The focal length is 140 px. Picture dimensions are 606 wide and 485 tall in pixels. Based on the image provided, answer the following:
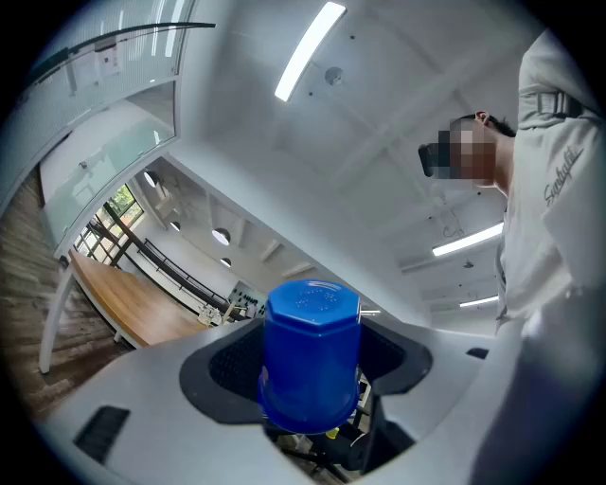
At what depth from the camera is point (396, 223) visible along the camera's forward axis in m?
2.703

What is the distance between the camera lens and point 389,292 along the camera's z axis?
2.804 m

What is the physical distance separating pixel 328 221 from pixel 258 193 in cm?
130.3

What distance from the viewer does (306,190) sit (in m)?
2.603

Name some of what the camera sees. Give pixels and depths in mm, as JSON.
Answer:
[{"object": "blue cup", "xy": [312, 355], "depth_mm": 81}]

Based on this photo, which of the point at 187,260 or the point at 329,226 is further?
the point at 187,260

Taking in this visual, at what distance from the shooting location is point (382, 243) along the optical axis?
10.567 feet

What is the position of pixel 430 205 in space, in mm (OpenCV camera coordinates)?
(2307, -724, 2086)

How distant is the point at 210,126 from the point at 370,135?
2791 millimetres

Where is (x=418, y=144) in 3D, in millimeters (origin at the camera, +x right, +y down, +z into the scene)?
(1737, -1538, 1583)

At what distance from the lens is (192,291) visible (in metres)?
1.283

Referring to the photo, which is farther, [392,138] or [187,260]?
[187,260]

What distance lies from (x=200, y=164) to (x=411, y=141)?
3.266m

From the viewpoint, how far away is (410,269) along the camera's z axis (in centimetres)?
318.2

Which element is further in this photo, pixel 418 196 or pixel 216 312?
pixel 418 196

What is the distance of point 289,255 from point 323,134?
4.555 metres

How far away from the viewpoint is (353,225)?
9.480 ft

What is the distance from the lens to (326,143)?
2.233 metres
